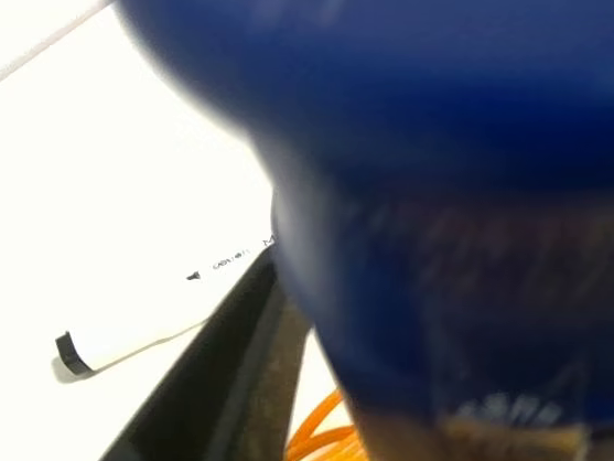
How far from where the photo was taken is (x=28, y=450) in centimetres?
23.2

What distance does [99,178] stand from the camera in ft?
0.978

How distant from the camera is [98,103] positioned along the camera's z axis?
32.5cm

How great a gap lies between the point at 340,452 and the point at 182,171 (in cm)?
15.2

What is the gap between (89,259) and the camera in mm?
275

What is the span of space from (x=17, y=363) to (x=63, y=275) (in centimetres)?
3.5

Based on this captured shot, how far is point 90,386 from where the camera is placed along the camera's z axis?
24.1 cm

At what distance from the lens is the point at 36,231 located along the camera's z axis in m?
0.287

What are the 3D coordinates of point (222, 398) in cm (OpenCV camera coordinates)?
(-1.1, 2.3, 10.1)

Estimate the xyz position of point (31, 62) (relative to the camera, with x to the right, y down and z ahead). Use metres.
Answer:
(-0.117, -0.073, 0.346)

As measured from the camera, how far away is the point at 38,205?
295 millimetres

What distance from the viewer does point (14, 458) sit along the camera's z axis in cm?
23.1

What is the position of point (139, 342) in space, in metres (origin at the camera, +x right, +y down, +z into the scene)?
(-0.051, 0.036, 0.237)

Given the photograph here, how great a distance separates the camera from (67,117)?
1.056ft

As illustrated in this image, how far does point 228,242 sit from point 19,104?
4.85 inches

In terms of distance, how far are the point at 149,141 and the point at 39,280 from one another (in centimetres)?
7.0
